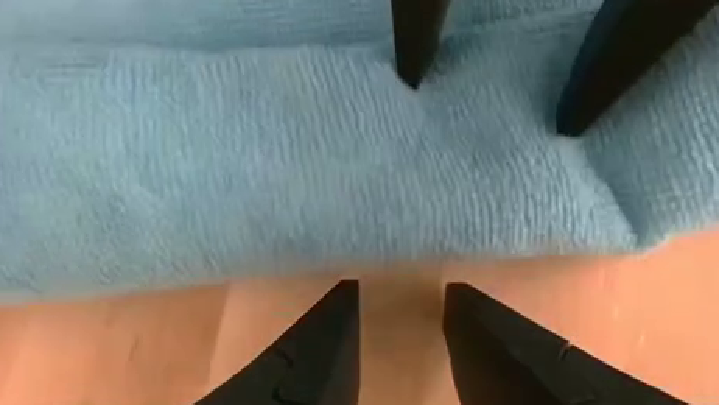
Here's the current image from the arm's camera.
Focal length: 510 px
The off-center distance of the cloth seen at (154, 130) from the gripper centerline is 5.3 cm left.
